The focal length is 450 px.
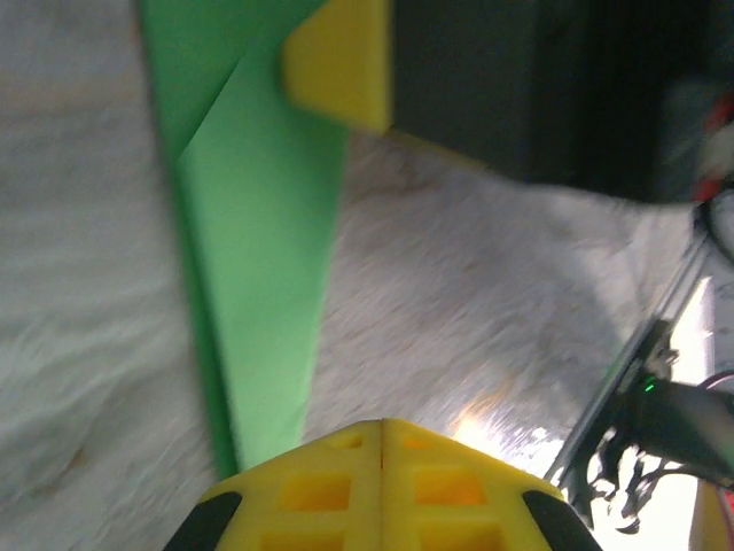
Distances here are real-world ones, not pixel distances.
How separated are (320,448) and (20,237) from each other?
7.2 cm

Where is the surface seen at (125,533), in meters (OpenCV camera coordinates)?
(-0.059, 0.061, 0.106)

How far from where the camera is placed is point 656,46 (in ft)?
0.282

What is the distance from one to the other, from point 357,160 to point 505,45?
0.063 metres

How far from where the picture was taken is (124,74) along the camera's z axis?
99mm

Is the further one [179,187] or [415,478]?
[179,187]

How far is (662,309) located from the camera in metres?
0.421

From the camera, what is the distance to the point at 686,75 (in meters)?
0.079

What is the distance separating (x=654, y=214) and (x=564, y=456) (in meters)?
0.227

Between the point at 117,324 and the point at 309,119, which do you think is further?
the point at 309,119

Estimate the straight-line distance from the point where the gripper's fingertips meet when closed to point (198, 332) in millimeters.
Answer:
55

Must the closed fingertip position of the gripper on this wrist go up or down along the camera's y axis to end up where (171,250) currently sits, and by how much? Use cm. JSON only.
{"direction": "up", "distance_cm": 4.1}

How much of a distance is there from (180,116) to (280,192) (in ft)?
0.105

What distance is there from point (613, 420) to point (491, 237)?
20.5 cm

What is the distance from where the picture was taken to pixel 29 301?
3.54 inches

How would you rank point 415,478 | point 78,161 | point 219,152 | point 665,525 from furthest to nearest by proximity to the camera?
point 665,525 → point 219,152 → point 78,161 → point 415,478

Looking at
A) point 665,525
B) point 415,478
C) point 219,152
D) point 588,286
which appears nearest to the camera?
point 415,478

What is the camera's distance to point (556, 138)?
0.348ft

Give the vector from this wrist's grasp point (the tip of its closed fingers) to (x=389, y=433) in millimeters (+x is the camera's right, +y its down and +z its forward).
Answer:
(2, -6, -11)

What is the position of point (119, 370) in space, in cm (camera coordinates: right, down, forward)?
(-5.8, 2.2, 10.3)

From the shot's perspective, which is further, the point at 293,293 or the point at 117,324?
the point at 293,293

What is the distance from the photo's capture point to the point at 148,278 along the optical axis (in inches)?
4.15

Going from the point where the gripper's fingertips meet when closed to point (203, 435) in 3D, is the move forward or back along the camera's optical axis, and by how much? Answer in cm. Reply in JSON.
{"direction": "forward", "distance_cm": 2.5}

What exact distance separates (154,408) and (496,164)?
100 mm

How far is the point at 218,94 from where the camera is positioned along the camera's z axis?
114mm

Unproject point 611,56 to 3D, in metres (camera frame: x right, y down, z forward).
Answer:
(0.053, -0.049, 0.099)

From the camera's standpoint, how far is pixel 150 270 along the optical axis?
0.106 m
